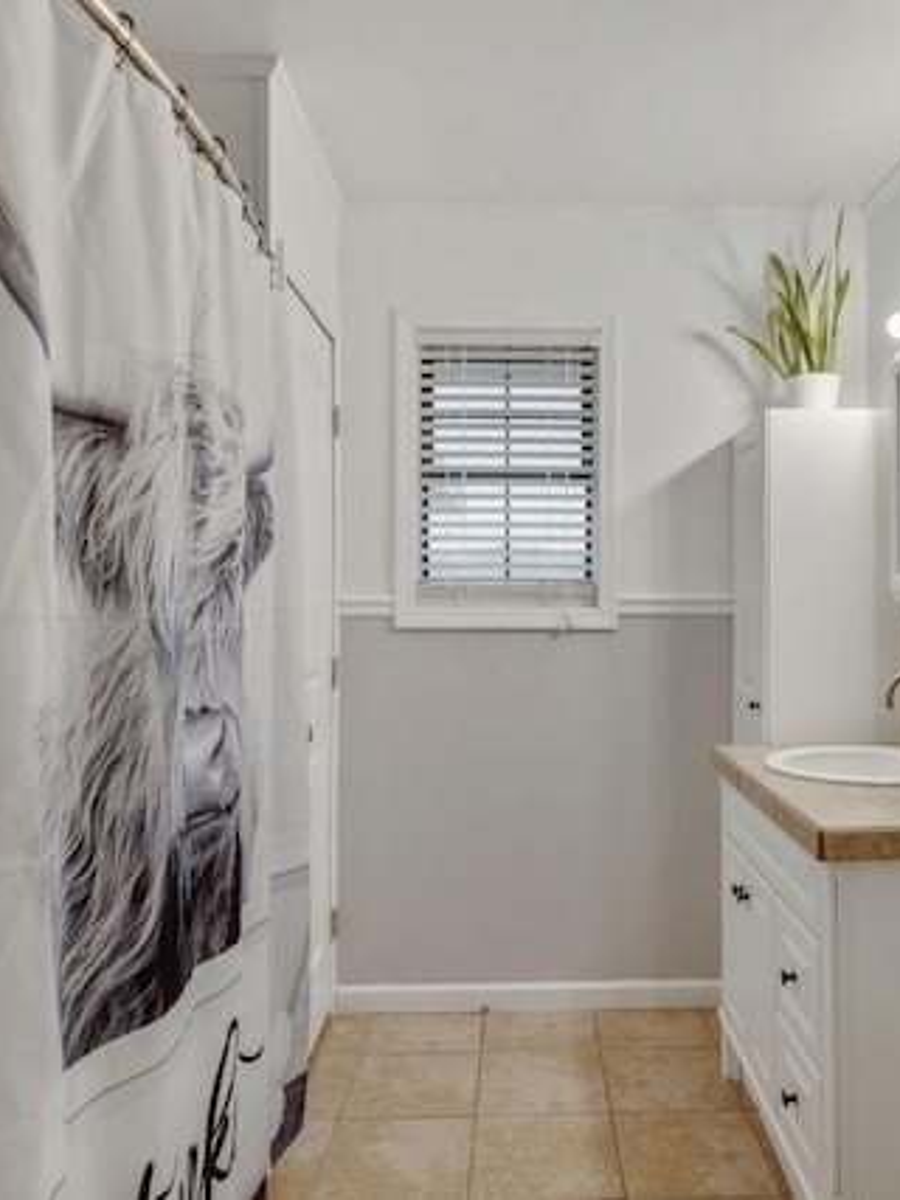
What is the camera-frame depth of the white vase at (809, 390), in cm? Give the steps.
Edges: (784, 390), (840, 390)
Physical size parallel to the image plane: about 16.1 cm
Size in the image = 840 - 784 = 56 px
Focal length: about 900 px
Depth = focal length * physical size / size in the image = 900 * 16.1 / 56 = 258.8 cm
